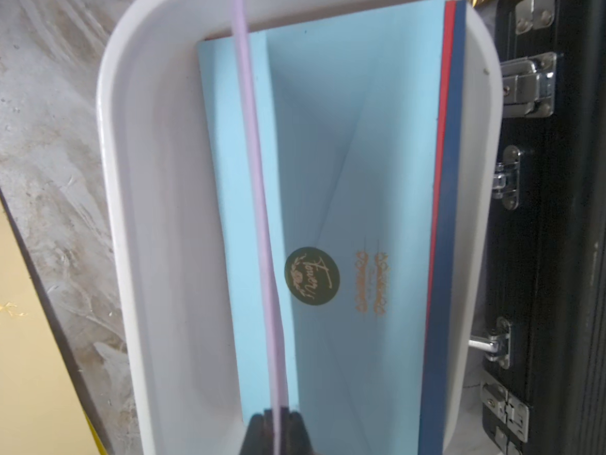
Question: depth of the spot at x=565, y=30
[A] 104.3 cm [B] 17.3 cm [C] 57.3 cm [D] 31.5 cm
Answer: [B]

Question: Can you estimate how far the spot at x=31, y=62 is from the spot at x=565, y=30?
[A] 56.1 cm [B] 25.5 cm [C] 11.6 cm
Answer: [B]

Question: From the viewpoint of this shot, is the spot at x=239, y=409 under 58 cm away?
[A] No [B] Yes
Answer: [B]

